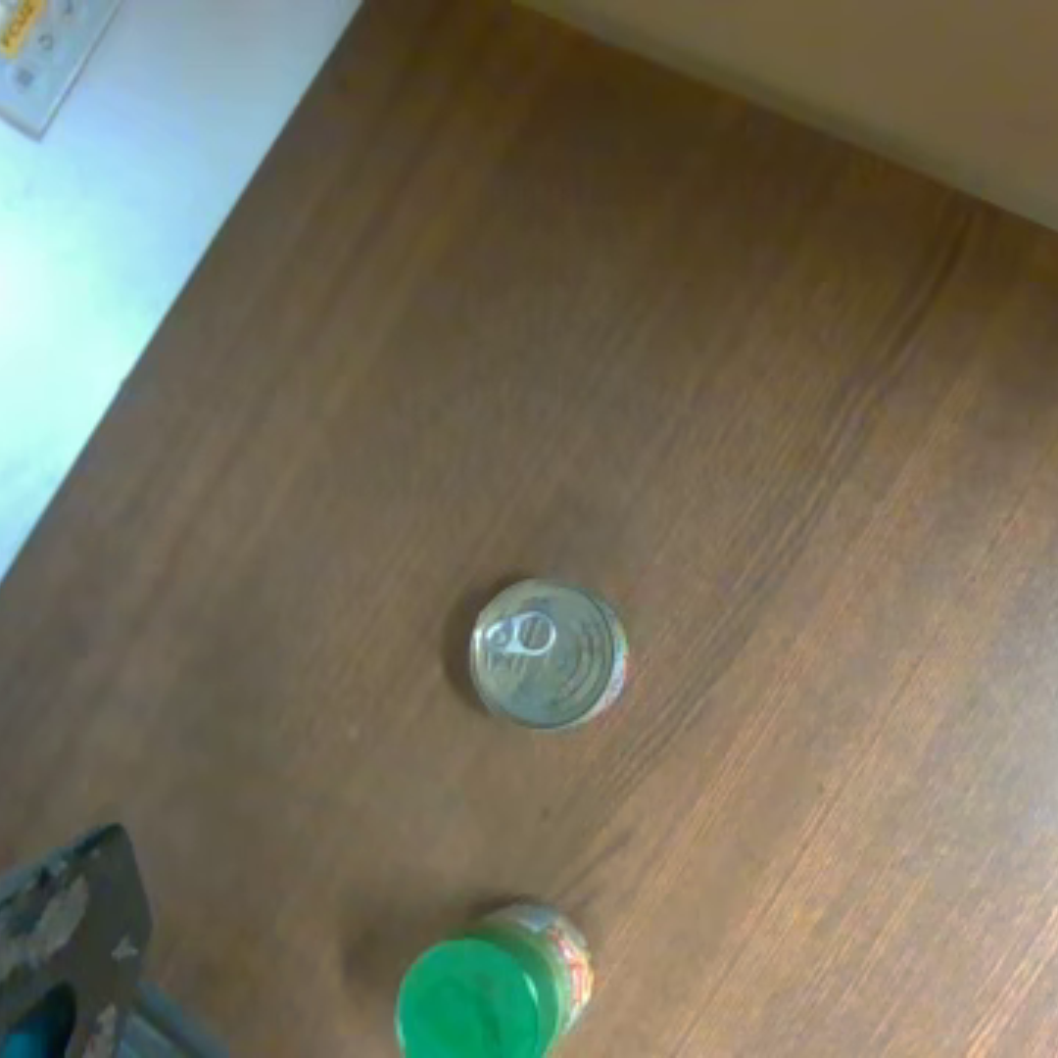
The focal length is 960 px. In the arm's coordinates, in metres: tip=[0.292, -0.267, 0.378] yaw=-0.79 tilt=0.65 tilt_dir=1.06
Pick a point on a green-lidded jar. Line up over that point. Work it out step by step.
Green-lidded jar: pixel (498, 985)
Spot straight below the gripper: (815, 749)
Offset right in the image ≈ -0.130 m
Offset up in the image ≈ -0.096 m
Image right, in the arm's axes = (cos(yaw), sin(yaw)) = (cos(-0.79), sin(-0.79)) = (0.704, -0.710)
Image up, in the arm's axes = (-sin(yaw), cos(yaw)) = (0.710, 0.704)
Move = offset right · image right + offset up · image up = -0.130 · (0.704, -0.710) + (-0.096) · (0.710, 0.704) = (-0.160, 0.025) m
Target = tip + move = (0.292, -0.267) + (-0.160, 0.025) = (0.132, -0.242) m
Length of the move = √((-0.160)² + 0.025²) = 0.162 m
Lined up already (within 0.02 m)? 0.162 ≥ 0.02, so no
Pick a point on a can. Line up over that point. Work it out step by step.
Can: pixel (551, 636)
Spot straight below the gripper: (815, 749)
Offset right in the image ≈ -0.127 m
Offset up in the image ≈ 0.054 m
Image right, in the arm's axes = (cos(yaw), sin(yaw)) = (cos(-0.79), sin(-0.79)) = (0.704, -0.710)
Image up, in the arm's axes = (-sin(yaw), cos(yaw)) = (0.710, 0.704)
Move = offset right · image right + offset up · image up = -0.127 · (0.704, -0.710) + 0.054 · (0.710, 0.704) = (-0.051, 0.128) m
Target = tip + move = (0.292, -0.267) + (-0.051, 0.128) = (0.241, -0.139) m
Length of the move = √((-0.051)² + 0.128²) = 0.138 m
Lined up already (within 0.02 m)? 0.138 ≥ 0.02, so no
